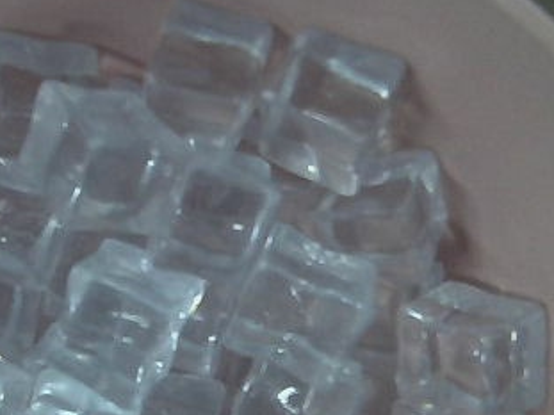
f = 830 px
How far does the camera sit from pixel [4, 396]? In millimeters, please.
The estimated depth of pixel [4, 396] from the camera is 148 mm.
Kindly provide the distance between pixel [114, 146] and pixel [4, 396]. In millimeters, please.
The actual distance between pixel [114, 146] and pixel [4, 396] is close to 51 mm.
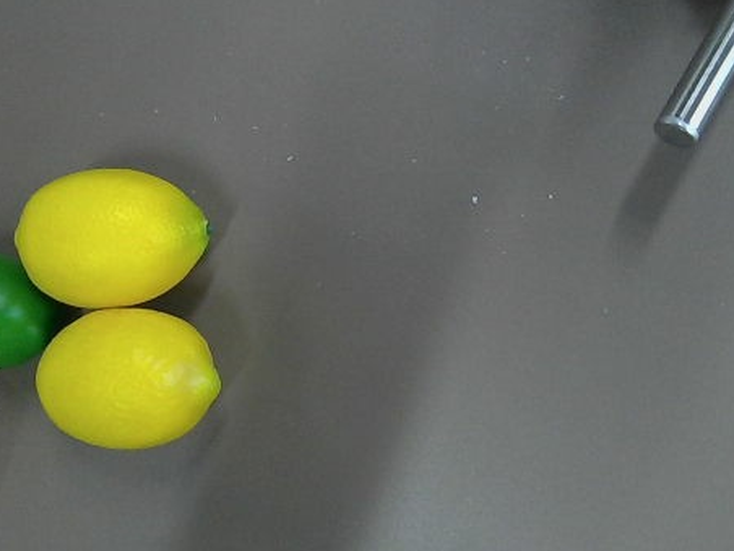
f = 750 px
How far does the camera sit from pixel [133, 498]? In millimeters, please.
The estimated depth of pixel [133, 498] from the camera is 398 mm.
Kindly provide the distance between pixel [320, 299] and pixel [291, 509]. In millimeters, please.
The actual distance between pixel [320, 299] and pixel [291, 509] is close to 107 mm.
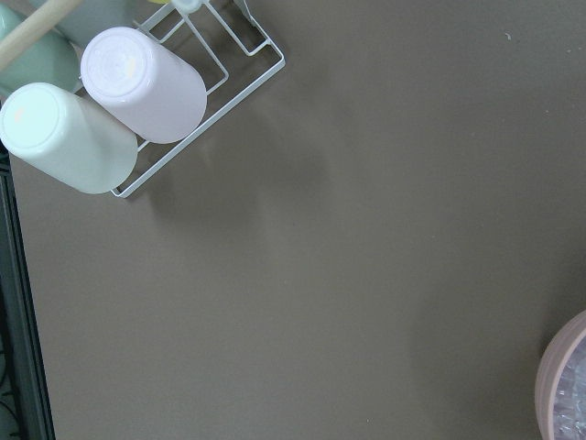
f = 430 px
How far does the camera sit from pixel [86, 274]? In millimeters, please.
The estimated depth of pixel [86, 274] from the camera is 461 mm.
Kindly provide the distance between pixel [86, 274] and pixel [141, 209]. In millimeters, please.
The actual distance between pixel [86, 274] and pixel [141, 209] is close to 93 mm.
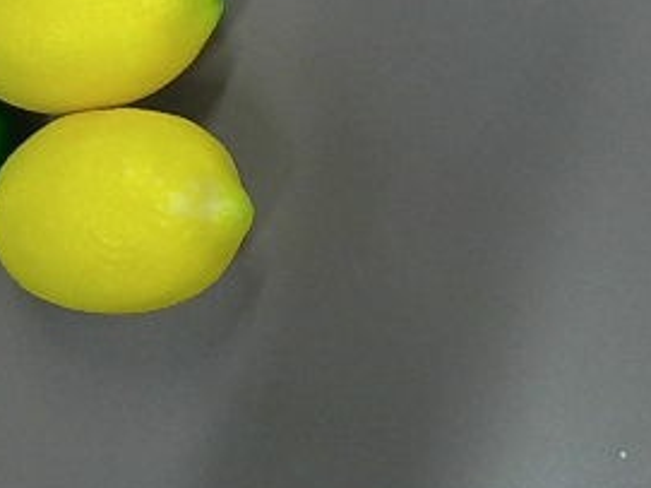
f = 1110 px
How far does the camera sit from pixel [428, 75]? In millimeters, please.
The estimated depth of pixel [428, 75] from the camera is 376 mm.
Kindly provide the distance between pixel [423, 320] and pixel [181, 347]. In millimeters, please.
The actual distance between pixel [423, 320] and pixel [181, 347] is close to 88 mm.
